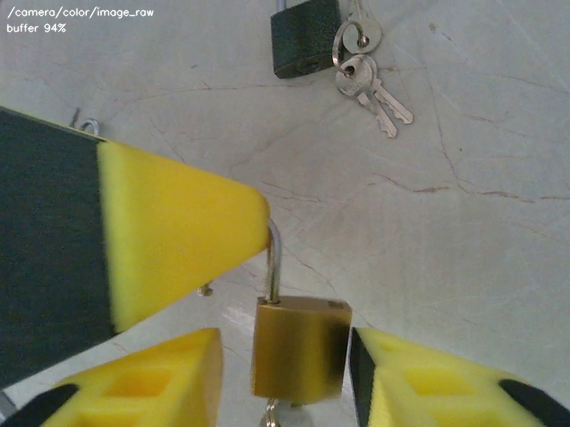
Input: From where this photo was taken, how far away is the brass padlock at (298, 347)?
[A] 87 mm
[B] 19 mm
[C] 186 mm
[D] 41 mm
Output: [A]
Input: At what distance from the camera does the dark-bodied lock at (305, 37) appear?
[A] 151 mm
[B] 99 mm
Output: [A]
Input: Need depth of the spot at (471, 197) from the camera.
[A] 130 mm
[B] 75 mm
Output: [A]
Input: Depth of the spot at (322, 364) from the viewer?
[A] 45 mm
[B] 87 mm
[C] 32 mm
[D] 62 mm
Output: [B]
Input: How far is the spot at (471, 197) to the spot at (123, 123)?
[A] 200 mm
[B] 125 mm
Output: [A]
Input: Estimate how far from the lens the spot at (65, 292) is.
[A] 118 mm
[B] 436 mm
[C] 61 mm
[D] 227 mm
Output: [C]
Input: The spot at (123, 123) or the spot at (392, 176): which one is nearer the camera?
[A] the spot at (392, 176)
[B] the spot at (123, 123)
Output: [A]
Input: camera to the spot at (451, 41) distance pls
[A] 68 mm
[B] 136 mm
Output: [B]
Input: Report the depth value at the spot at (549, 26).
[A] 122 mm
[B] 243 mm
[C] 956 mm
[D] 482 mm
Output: [A]
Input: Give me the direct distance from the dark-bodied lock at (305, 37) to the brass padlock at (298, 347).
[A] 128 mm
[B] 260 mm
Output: [A]
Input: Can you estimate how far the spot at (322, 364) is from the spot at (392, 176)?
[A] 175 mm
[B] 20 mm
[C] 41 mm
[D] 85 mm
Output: [D]
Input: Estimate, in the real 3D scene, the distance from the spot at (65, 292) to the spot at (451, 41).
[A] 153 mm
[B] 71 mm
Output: [A]
